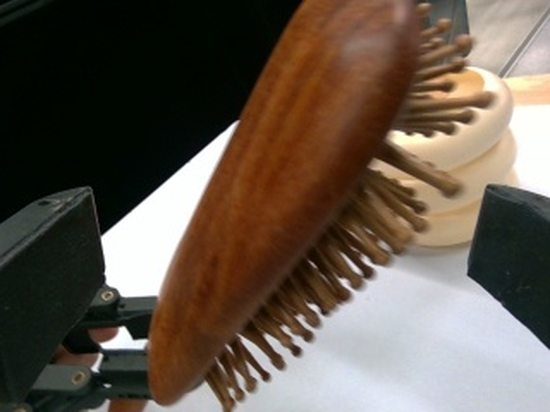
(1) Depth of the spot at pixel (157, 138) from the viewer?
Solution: About 124.9 cm from the camera.
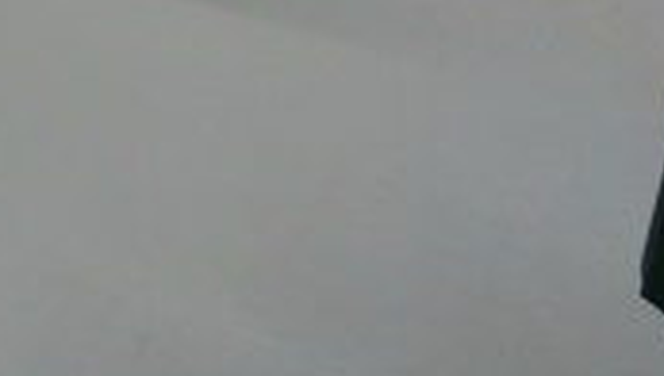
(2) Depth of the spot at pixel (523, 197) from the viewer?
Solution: About 20.2 cm from the camera.
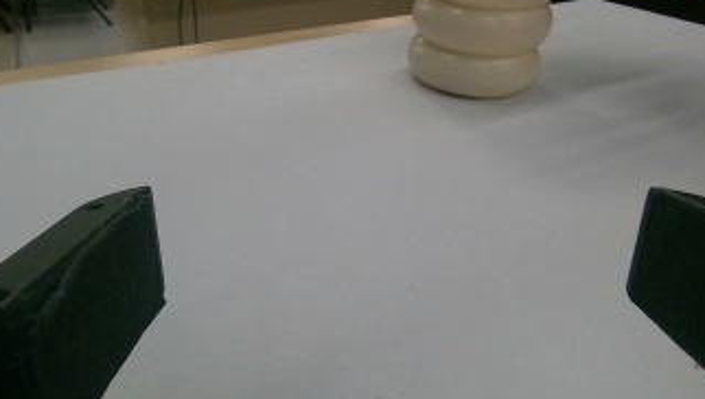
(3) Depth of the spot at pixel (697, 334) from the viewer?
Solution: About 8.4 cm from the camera.
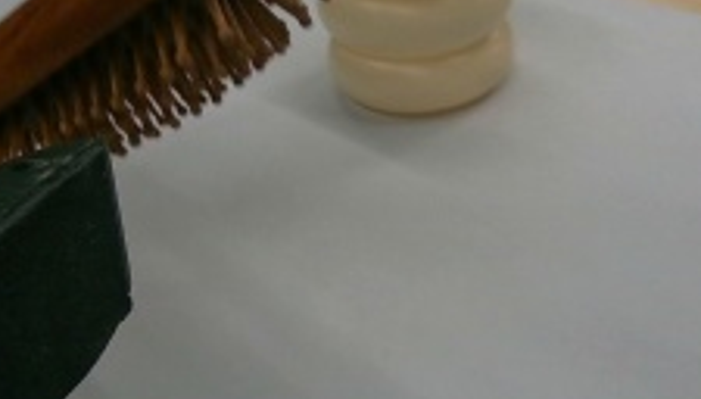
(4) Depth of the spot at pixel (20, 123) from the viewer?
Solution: About 17.0 cm from the camera.
